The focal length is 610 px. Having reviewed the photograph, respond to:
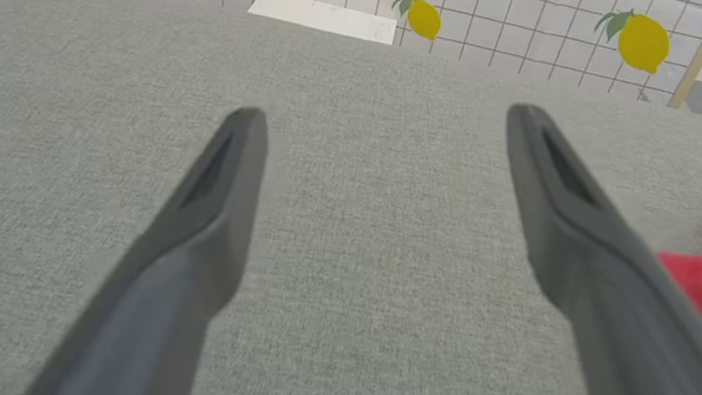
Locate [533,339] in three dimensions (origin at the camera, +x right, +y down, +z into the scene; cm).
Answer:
(7.3, 5.6, 25.7)

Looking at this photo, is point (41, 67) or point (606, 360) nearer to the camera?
point (606, 360)

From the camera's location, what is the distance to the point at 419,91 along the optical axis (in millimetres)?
387

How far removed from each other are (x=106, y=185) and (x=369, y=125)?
0.14 metres

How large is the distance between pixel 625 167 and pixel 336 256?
0.19 meters

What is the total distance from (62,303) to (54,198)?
2.27 inches

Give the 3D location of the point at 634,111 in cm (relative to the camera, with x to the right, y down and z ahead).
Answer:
(20.3, -6.2, 42.8)

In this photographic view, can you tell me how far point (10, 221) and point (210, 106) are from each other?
0.377 ft

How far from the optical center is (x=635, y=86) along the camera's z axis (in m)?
0.94

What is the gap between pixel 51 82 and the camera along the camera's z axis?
33.6 cm

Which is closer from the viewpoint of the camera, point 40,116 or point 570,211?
point 570,211

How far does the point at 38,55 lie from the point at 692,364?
0.38 m

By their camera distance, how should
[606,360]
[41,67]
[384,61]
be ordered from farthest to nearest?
[384,61]
[41,67]
[606,360]

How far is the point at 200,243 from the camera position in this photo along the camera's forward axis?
86mm

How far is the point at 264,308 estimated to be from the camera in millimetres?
248

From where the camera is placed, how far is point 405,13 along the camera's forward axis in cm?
92.4

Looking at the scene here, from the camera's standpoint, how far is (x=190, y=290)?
83 mm

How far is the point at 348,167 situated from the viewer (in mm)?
313

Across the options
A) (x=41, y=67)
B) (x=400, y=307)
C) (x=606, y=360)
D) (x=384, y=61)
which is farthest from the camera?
(x=384, y=61)

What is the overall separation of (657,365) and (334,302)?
194mm

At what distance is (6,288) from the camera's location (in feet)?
0.79

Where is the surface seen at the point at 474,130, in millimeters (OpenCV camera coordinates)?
(74, -41, 360)

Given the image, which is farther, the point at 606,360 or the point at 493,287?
the point at 493,287
